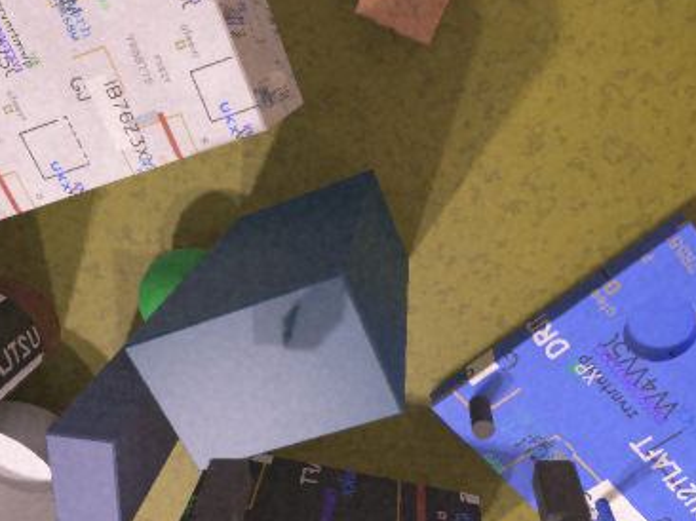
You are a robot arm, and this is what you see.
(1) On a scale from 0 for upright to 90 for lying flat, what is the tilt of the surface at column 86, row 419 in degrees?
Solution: 0 degrees.
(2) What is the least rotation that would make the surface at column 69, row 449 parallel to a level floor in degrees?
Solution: 0 degrees.
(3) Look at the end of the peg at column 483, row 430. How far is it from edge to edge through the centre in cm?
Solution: 1.0cm.
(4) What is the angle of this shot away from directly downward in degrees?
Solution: 22 degrees.
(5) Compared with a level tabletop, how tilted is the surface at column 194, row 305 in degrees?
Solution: 90 degrees.
